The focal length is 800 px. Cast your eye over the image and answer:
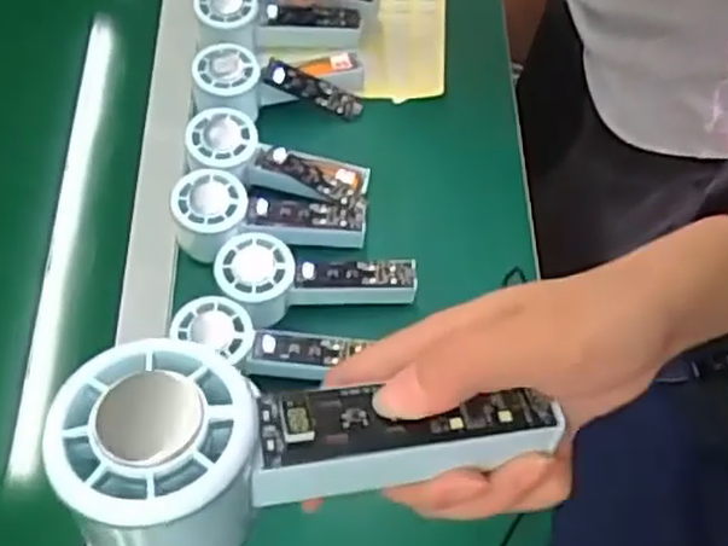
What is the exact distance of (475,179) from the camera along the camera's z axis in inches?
30.42

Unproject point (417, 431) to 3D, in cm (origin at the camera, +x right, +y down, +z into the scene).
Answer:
(1.6, 4.8, 24.5)

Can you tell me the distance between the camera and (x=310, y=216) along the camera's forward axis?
642mm

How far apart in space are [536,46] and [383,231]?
1.064ft

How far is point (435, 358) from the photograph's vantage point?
0.812ft

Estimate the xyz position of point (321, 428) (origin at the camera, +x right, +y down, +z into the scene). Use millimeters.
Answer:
(-13, 47, 243)

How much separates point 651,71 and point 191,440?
2.010 ft

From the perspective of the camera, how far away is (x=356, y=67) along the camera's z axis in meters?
0.726

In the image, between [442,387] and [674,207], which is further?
[674,207]

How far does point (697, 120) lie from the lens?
2.271 feet

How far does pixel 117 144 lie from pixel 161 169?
0.104 metres

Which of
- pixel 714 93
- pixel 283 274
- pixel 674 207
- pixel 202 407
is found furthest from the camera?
pixel 674 207

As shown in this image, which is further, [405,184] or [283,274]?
[405,184]

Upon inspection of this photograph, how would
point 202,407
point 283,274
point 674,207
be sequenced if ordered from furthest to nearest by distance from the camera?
point 674,207 → point 283,274 → point 202,407

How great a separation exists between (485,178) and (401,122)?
10.1 cm

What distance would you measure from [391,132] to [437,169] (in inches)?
2.36

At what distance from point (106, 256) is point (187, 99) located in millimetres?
194

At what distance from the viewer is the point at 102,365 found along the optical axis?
0.240 m

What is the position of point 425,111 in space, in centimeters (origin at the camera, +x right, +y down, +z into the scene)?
(5.6, -14.7, 73.4)

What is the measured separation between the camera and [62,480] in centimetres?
21.8

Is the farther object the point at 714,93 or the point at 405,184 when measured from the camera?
the point at 405,184

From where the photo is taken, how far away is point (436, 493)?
26.3 centimetres

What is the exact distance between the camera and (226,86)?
0.675 m
